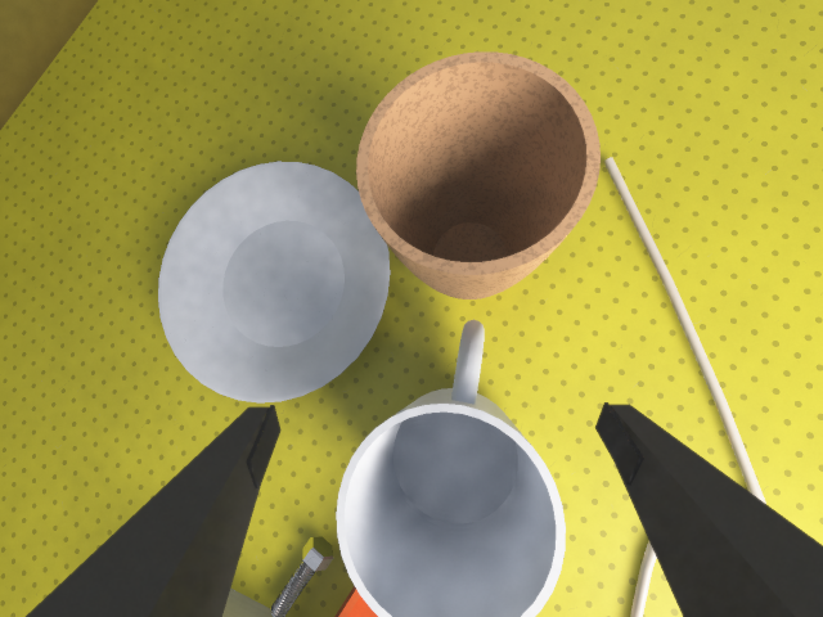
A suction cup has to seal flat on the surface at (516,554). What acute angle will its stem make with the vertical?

~90 deg.

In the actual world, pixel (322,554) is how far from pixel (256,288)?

~0.17 meters.

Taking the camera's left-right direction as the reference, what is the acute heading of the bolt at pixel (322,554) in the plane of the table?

~54 deg.

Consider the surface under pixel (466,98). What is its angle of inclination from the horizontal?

~88 deg.

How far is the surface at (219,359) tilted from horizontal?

~30 deg.

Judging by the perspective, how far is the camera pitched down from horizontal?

~78 deg.

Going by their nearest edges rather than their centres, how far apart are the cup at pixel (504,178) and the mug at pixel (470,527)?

~0.01 meters.

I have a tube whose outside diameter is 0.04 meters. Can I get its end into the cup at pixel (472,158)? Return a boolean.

True

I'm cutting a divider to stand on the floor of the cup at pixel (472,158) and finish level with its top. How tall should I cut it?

~0.11 meters.

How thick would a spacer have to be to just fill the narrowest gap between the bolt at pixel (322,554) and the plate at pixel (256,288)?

~0.08 meters.

